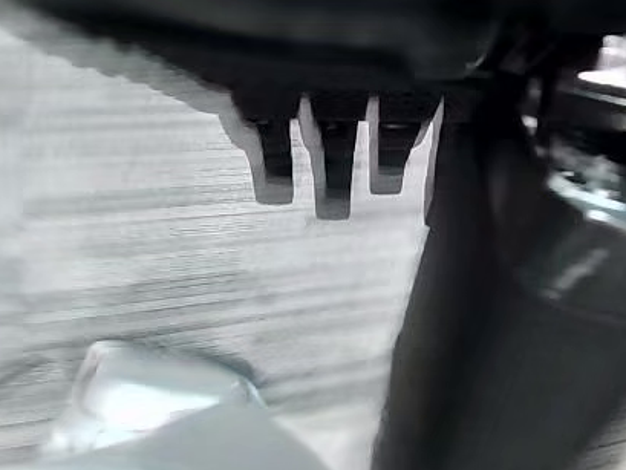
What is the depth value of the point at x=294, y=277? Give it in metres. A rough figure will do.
0.63 metres
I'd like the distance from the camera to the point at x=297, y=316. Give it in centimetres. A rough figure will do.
64 centimetres
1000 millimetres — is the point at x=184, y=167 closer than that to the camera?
Yes
